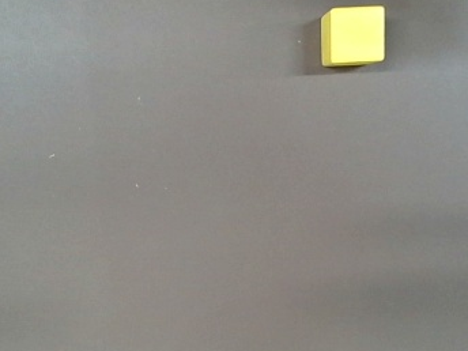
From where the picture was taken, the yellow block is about 48 centimetres away.
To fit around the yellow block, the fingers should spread 6 centimetres.
